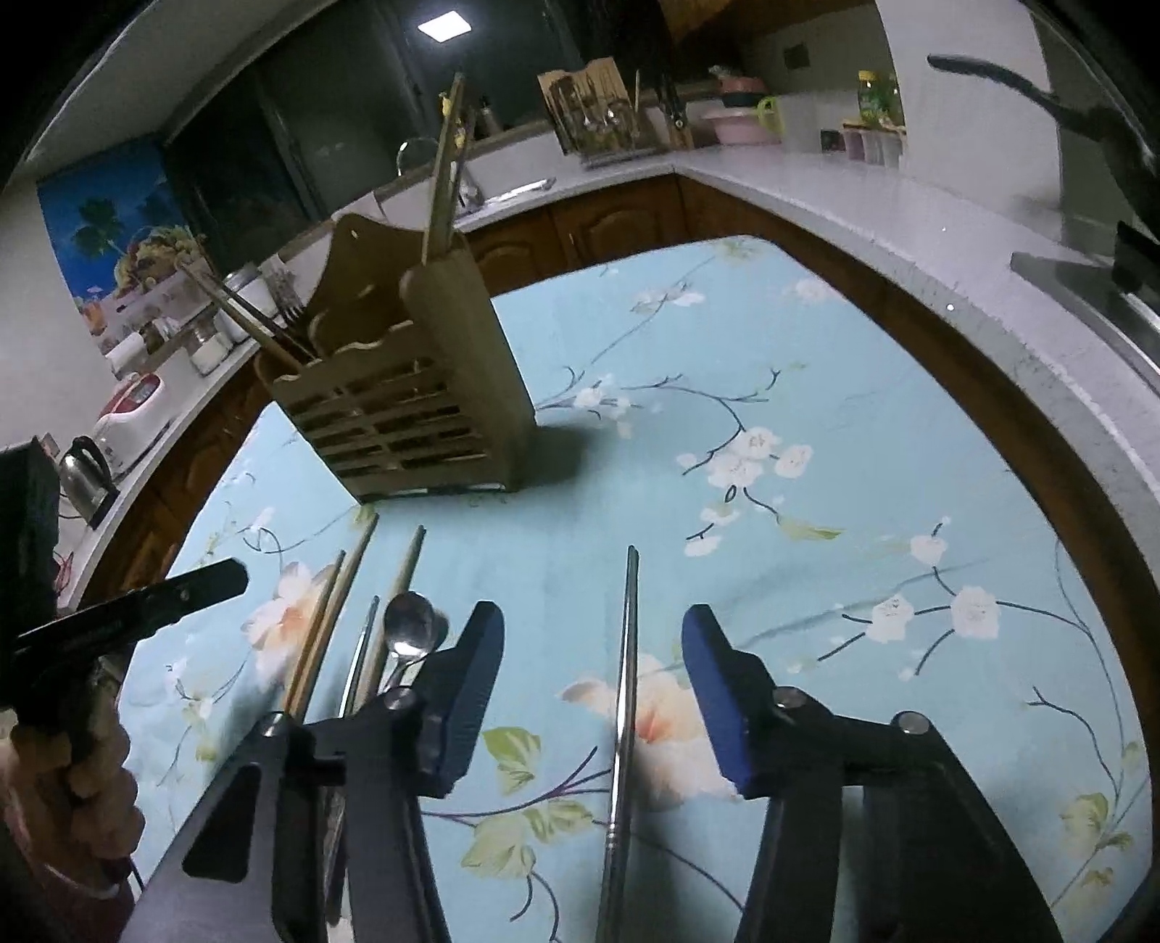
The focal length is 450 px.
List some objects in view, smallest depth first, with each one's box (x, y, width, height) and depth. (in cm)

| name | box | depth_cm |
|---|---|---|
| wooden chopstick | [421, 72, 49, 193] | 17.0 |
| wooden chopstick | [355, 525, 71, 186] | 19.7 |
| metal spoon | [381, 591, 66, 100] | 20.1 |
| wooden chopstick | [284, 512, 95, 209] | 20.6 |
| brown utensil holder | [255, 79, 280, 423] | 21.6 |

